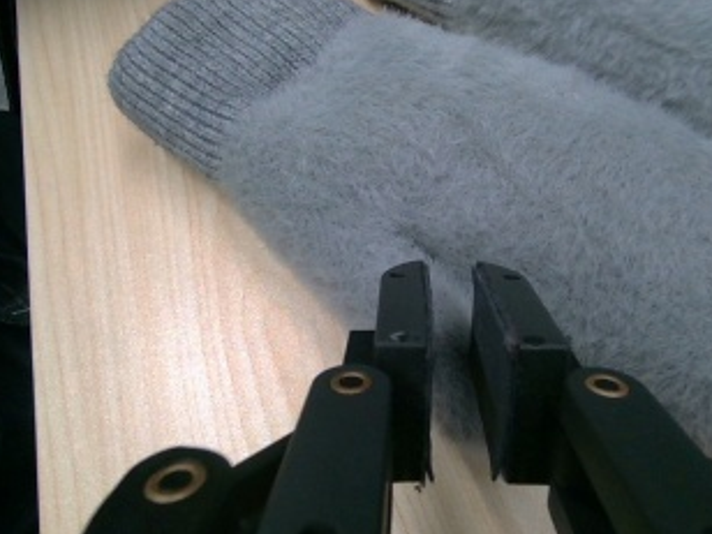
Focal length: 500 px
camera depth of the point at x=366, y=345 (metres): 0.086
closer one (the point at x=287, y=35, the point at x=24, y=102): point at x=287, y=35
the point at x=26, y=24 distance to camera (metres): 0.252
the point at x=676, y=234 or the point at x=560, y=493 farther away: point at x=676, y=234
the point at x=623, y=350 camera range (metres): 0.095
